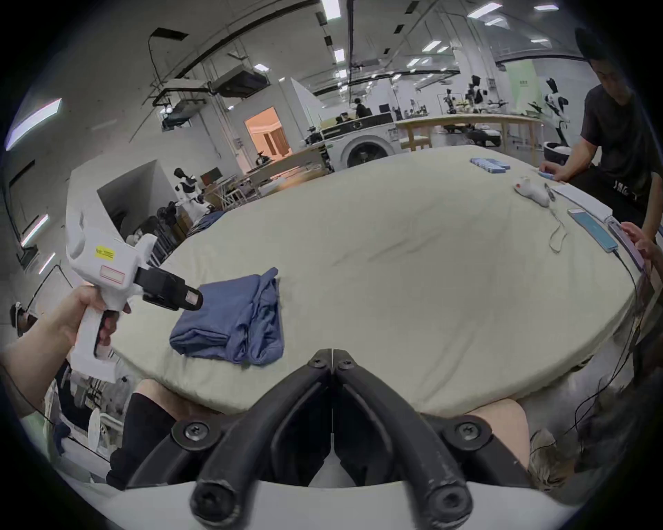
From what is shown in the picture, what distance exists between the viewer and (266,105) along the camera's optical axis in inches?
180.83

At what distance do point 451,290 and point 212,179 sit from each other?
20.126ft

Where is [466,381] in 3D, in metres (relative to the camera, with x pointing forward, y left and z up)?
(0.141, -0.134, -0.115)

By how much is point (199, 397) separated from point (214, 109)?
23.093ft

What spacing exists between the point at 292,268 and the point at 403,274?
8.53 inches

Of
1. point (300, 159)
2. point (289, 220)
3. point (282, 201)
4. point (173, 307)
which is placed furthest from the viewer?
point (300, 159)

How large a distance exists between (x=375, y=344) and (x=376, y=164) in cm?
94.4

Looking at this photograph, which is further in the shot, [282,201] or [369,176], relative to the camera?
[282,201]

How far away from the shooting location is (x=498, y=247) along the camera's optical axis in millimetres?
249

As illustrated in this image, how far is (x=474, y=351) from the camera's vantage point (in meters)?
0.161

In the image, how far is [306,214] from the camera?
614 mm

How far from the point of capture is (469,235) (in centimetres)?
29.6

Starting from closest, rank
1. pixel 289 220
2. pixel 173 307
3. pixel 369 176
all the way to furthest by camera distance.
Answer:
1. pixel 173 307
2. pixel 289 220
3. pixel 369 176

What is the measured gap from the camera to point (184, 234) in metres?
3.976

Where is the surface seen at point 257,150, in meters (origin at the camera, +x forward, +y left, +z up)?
(5.592, 2.475, 3.841)

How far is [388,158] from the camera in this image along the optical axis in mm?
972

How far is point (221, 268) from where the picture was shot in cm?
52.4

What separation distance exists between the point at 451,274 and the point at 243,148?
7.116 m

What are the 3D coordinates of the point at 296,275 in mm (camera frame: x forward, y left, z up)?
(370, 66, -19)

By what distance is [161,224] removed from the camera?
3604 mm

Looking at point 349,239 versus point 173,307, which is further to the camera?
point 349,239

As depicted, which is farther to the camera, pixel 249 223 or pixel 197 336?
pixel 249 223

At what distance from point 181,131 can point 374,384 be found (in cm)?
691.5
